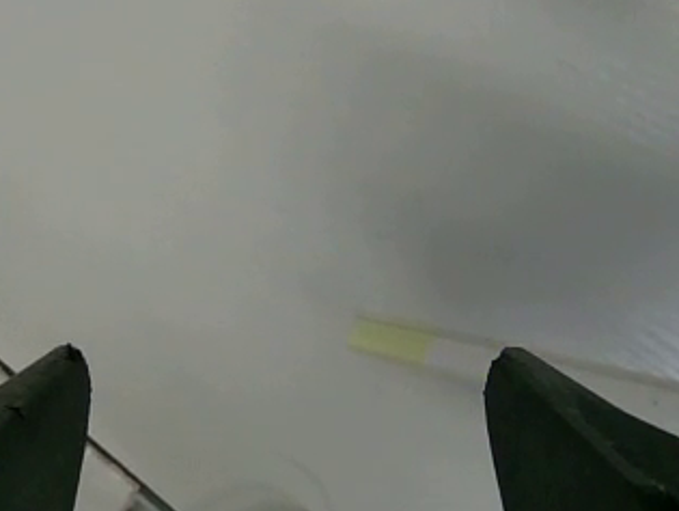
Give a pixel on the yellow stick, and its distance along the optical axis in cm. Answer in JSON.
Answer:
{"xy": [455, 356], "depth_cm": 29.1}

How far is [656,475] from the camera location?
91 mm

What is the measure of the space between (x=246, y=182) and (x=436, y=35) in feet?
0.298

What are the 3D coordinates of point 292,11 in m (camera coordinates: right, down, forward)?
(-0.016, -0.083, 0.289)

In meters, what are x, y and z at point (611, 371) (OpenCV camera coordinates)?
(0.084, 0.036, 0.267)

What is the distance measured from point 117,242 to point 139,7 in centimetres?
9.7

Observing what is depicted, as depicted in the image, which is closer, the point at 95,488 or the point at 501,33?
the point at 501,33

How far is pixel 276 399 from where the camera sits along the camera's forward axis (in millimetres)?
333

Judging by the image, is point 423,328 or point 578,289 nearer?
point 578,289

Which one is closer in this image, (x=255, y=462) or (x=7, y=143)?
(x=255, y=462)

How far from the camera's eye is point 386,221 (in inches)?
11.46

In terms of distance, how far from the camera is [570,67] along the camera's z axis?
9.87 inches

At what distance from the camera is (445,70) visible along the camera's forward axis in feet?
0.881

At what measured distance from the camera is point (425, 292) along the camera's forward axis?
0.955 ft

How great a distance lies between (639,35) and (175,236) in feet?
0.612

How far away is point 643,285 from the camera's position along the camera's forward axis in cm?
25.6

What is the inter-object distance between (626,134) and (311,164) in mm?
106

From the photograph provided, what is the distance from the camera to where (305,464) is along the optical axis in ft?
1.096
